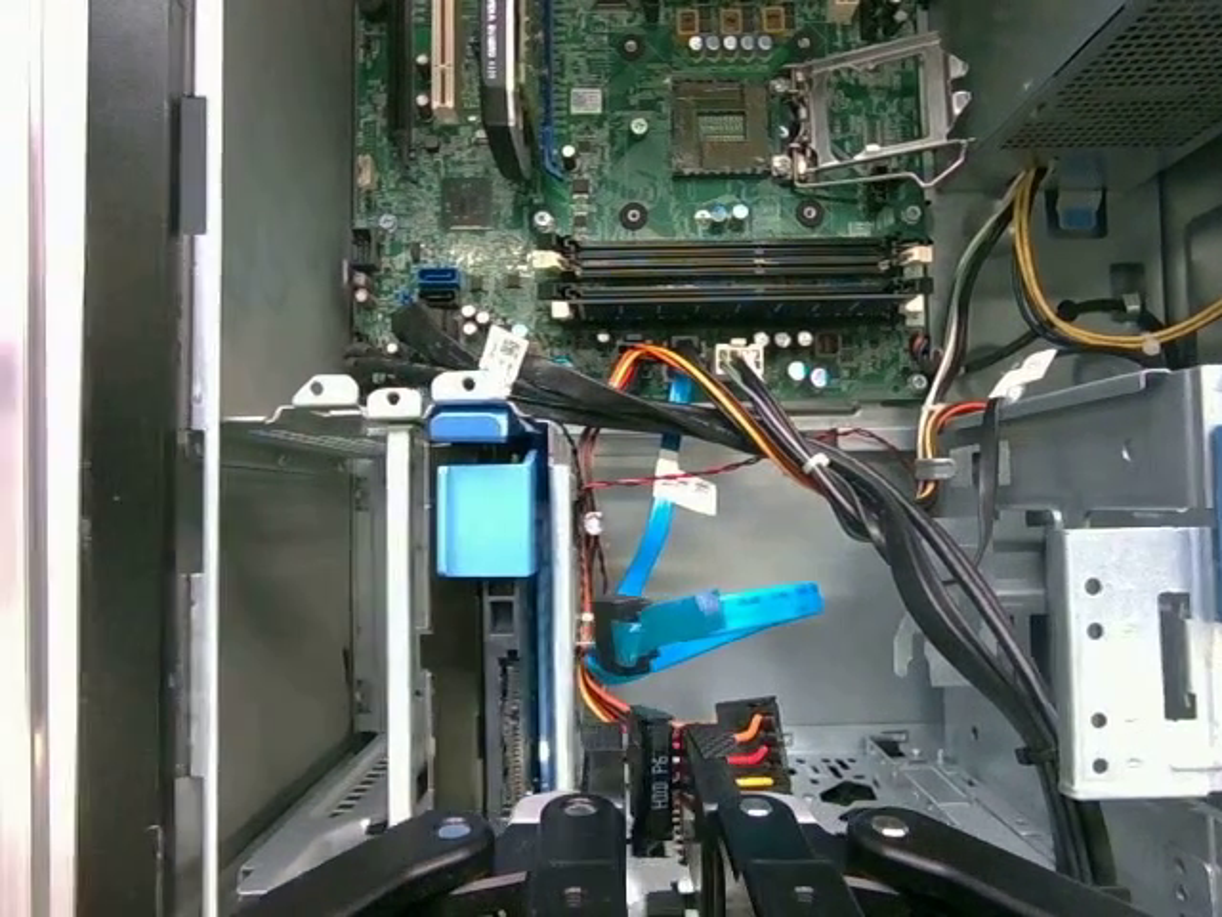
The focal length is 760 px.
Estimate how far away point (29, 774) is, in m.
0.16
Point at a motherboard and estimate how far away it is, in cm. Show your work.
Pixel: (575, 182)
Endpoints: (356, 204), (925, 204)
Size in pixels = 925 - 356 = 569 px
True size ~ 24.2 cm
Distance from the camera = focal length * true size / size in pixels = 760 * 24.2 / 569 = 32.3 cm
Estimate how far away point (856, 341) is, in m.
0.32
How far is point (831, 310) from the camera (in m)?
0.30
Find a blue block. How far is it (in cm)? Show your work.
Pixel: (485, 501)
Endpoints: (486, 465), (486, 575)
Size in pixels = 575 - 465 = 110 px
True size ~ 2.6 cm
Distance from the camera = focal length * true size / size in pixels = 760 * 2.6 / 110 = 18.0 cm
